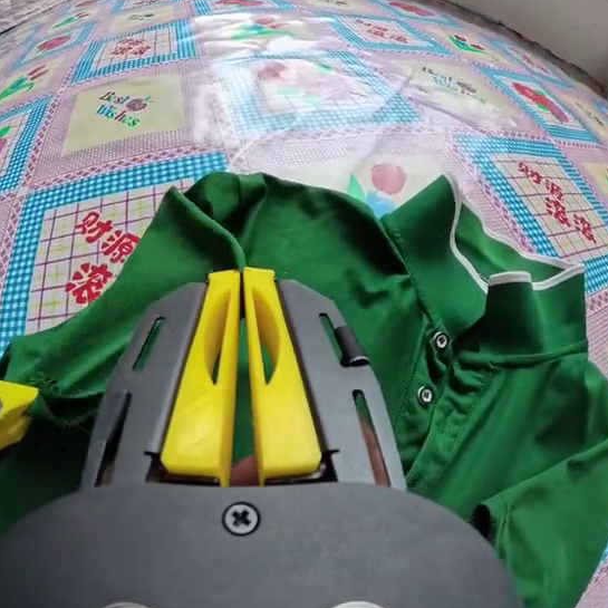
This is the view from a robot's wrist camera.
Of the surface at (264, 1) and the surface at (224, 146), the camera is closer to the surface at (224, 146).
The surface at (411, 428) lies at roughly 10.3 inches from the camera.
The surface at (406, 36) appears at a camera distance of 27.2 inches.
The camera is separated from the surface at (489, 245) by 14.3 inches.
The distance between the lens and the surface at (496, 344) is 11.8 inches.
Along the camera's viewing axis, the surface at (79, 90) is 18.0 inches out.
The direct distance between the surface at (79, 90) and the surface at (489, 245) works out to 31.8 inches.
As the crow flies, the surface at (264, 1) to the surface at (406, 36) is 19.8 inches.
